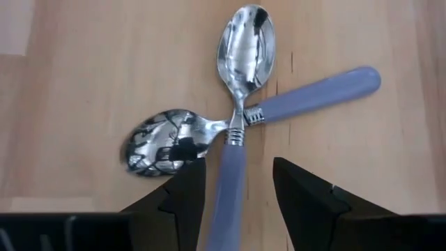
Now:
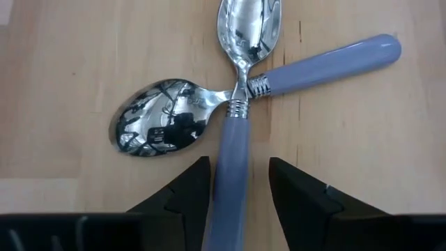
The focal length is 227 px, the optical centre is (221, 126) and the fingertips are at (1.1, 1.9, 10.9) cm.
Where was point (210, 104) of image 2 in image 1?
[210, 131]
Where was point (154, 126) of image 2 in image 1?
[160, 150]
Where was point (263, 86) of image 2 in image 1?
[257, 115]
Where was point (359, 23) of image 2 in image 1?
[345, 55]
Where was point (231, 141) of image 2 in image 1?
[228, 165]
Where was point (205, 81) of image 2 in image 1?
[206, 111]
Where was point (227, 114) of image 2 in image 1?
[225, 142]
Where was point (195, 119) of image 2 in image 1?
[196, 142]
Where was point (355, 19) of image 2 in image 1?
[341, 51]
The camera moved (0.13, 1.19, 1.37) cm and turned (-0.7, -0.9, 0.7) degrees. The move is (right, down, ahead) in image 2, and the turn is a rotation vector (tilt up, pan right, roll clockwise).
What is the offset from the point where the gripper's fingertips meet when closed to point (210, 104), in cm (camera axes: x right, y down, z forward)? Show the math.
Same point in image 1: (210, 131)
Lens distortion: small
Without the rotation = (210, 131) rotated by (0.7, 0.9, -0.7) degrees = (214, 128)
Shift in y = 128 - 104 = 24 px
Pixels from centre = 128 - 126 = 2 px
Depth = (focal length * move down - pixels from centre * move ahead) / shift = (227 * 1.19 - 2 * 1.37) / 24 = (270.13 - 2.74) / 24 = 267.39 / 24 = 11.1 cm
Right of the camera = (x - centre x) * depth / focal length = (210 - 221) * 11.1 / 227 = -0.5 cm
Down from the camera = (y - centre y) * depth / focal length = (104 - 126) * 11.1 / 227 = -1.1 cm
From the fingertips = (right, down, depth) - fingertips = (-0.5, -1.1, 11.1) - (1.1, 1.9, 10.9) = (-1.6, -3.0, 0.2) cm
Between the fingers? no
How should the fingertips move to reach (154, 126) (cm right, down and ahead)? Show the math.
Same point in image 1: (160, 150)
Lens distortion: small
Without the rotation = (160, 150) rotated by (0.7, 0.9, -0.7) degrees = (164, 148)
Shift in y = 148 - 126 = 22 px
Pixels from centre = 148 - 126 = 22 px
Depth = (focal length * move down - pixels from centre * move ahead) / shift = (227 * 1.19 - 22 * 1.37) / 22 = (270.13 - 30.14) / 22 = 239.99 / 22 = 10.9 cm
Right of the camera = (x - centre x) * depth / focal length = (154 - 221) * 10.9 / 227 = -3.2 cm
Down from the camera = (y - centre y) * depth / focal length = (126 - 126) * 10.9 / 227 = 0.0 cm
From the fingertips = (right, down, depth) - fingertips = (-3.2, 0.0, 10.9) - (1.1, 1.9, 10.9) = (-4.3, -1.9, 0.0) cm
Between the fingers? maybe
